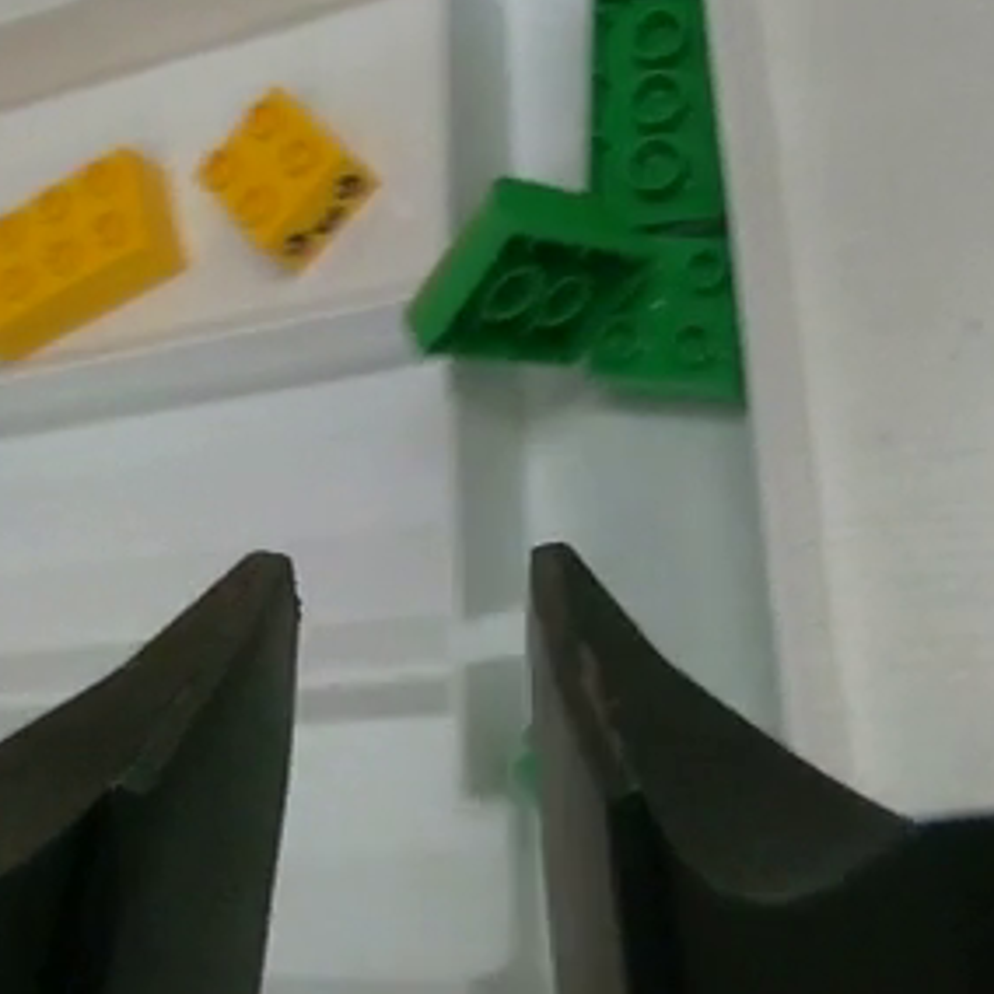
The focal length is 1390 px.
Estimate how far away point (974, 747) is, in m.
0.258
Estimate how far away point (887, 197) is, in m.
0.293
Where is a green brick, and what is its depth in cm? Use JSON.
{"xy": [540, 264], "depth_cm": 26.9}
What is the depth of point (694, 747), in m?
0.090
